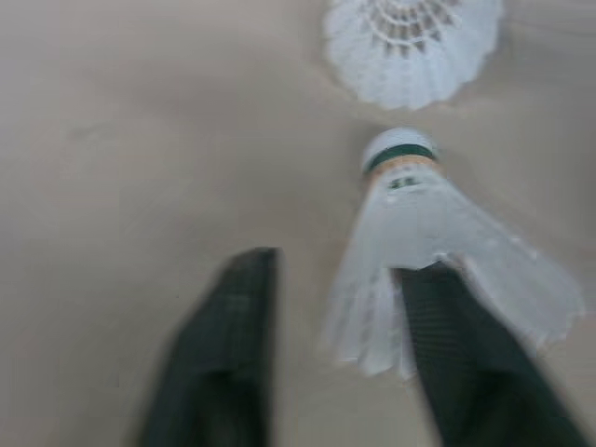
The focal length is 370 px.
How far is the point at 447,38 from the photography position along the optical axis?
0.558ft

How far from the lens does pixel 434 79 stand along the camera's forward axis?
17.6cm

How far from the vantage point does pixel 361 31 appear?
0.586 feet

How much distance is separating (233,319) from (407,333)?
0.127 feet

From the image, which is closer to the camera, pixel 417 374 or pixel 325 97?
pixel 417 374

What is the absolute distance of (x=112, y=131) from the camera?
17.8 cm

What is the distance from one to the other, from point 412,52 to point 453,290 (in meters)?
0.141

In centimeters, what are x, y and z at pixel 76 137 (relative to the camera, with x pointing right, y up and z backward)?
(-10.9, 4.3, -17.8)

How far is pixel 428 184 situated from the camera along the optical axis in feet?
0.432

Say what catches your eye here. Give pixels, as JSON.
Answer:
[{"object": "white shuttlecock", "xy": [419, 233]}]

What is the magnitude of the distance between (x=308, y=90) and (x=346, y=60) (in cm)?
2.4

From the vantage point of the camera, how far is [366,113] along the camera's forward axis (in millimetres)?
181

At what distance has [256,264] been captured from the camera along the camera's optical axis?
0.080 meters

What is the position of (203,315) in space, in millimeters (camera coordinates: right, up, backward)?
(-17, -16, -65)

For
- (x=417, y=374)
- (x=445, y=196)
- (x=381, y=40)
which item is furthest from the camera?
(x=381, y=40)

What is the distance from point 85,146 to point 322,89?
12.1 cm

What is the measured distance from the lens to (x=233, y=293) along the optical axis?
0.230ft

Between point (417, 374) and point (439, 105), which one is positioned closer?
point (417, 374)
